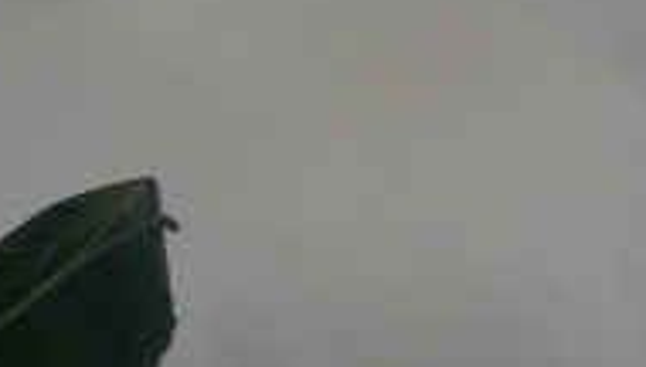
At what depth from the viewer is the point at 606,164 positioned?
199 millimetres

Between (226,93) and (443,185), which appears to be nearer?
(443,185)

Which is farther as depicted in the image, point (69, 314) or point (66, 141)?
point (66, 141)

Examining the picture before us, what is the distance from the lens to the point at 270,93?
8.83 inches

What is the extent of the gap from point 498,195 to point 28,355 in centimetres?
14.3

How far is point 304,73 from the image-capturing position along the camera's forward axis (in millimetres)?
231

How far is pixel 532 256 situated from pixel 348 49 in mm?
98

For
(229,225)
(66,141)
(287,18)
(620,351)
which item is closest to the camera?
(620,351)

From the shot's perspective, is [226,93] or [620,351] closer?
[620,351]

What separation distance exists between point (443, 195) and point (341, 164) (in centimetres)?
2.9

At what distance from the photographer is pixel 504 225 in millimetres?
184

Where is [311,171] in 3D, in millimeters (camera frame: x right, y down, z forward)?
(-2, -3, 201)

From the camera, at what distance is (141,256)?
0.084m

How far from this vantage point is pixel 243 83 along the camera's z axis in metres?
0.228

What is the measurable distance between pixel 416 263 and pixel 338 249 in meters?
0.019

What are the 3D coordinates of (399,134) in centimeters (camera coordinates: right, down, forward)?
(2.2, -1.4, 21.1)

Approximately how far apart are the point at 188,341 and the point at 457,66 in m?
0.121

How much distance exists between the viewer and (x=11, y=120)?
0.219 meters

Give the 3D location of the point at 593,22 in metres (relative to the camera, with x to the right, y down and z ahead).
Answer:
(0.096, -0.057, 0.250)

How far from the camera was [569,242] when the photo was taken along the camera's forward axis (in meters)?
0.180

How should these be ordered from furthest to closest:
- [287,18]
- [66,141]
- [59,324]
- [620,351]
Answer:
[287,18] → [66,141] → [620,351] → [59,324]

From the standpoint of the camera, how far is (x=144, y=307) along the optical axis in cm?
8.4

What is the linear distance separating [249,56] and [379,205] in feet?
0.247
